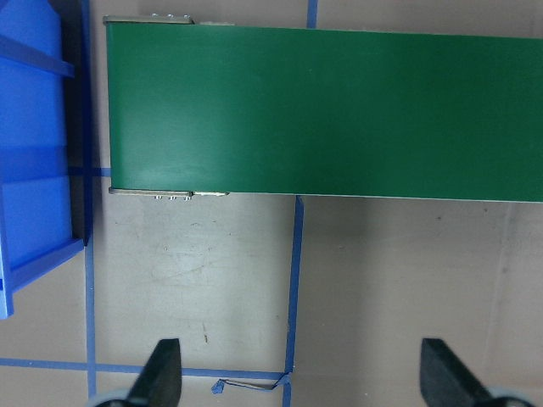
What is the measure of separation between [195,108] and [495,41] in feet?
0.92

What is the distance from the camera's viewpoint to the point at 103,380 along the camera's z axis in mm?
482

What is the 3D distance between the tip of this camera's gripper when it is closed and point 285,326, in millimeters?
324

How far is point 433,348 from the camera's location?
0.443ft

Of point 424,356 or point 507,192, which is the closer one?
point 424,356

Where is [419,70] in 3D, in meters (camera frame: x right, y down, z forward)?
(0.133, -0.123, 0.360)

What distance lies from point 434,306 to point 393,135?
0.23 meters

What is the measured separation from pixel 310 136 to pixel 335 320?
0.23m

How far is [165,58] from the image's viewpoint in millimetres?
357

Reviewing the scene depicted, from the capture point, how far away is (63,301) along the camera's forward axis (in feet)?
1.53

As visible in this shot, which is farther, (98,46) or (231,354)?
(231,354)

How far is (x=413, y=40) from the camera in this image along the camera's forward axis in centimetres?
35.6

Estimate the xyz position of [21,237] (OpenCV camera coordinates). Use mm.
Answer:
(-225, 29, 351)

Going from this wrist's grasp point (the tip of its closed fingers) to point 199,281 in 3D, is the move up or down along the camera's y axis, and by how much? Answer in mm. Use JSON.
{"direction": "down", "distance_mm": 33}

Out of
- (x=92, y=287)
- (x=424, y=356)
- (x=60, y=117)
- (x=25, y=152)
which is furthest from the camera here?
(x=92, y=287)

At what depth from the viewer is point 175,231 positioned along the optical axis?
1.487ft

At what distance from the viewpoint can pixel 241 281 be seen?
463mm

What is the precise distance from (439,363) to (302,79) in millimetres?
288

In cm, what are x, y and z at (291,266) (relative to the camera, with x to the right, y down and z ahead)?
(2.1, 7.2, 46.0)

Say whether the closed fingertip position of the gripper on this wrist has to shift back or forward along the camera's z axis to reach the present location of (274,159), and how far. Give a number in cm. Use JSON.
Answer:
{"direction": "forward", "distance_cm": 21.1}

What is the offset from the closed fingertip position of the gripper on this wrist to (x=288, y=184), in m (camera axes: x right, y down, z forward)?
(0.002, -0.077, 0.214)

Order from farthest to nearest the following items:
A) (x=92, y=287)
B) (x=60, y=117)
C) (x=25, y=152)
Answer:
1. (x=92, y=287)
2. (x=60, y=117)
3. (x=25, y=152)

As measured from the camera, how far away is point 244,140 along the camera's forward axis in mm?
369

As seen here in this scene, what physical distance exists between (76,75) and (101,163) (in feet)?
0.32

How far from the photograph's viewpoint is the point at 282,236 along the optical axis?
1.493ft

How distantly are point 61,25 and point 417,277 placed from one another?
19.09 inches
